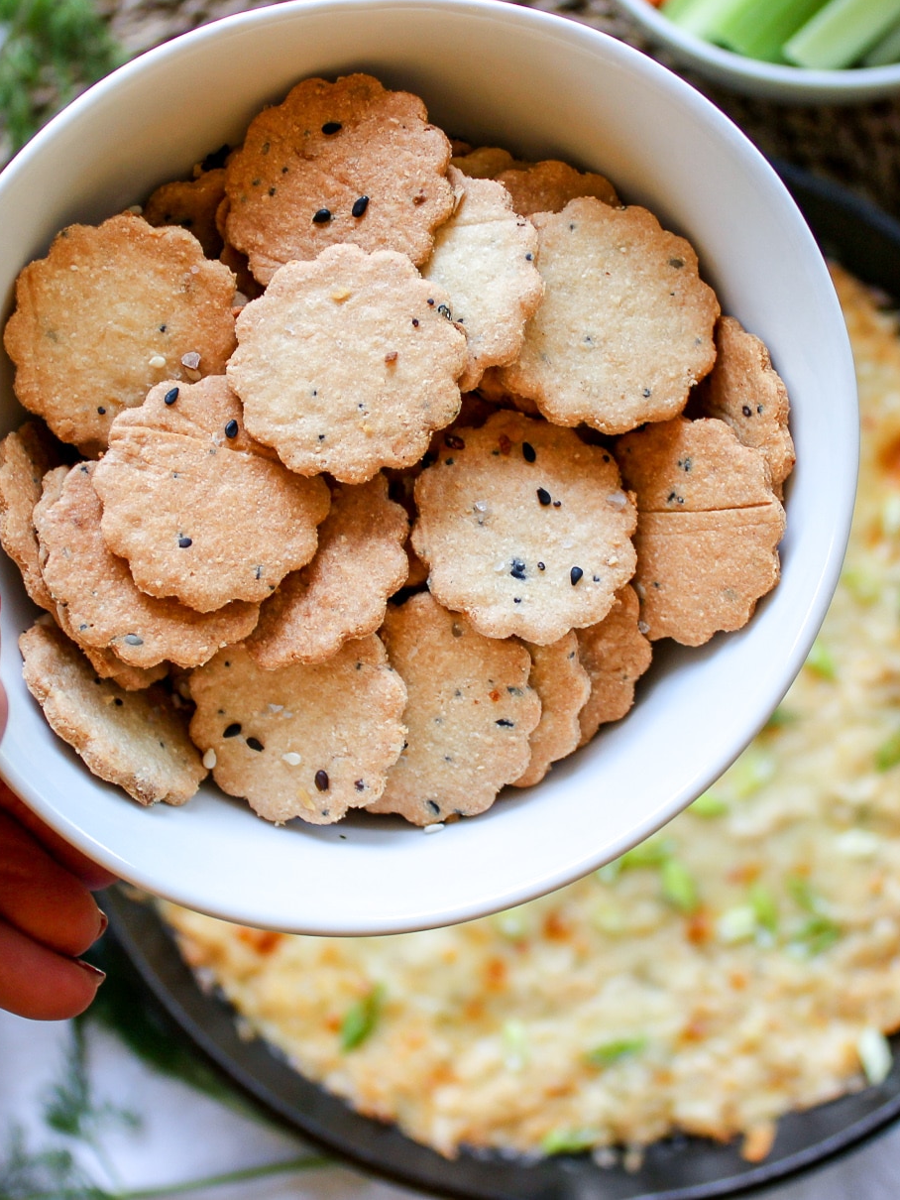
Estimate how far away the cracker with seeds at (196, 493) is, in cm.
44.3
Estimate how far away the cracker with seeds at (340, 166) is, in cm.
45.4
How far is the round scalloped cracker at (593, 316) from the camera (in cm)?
45.5
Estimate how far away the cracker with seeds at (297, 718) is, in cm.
45.4
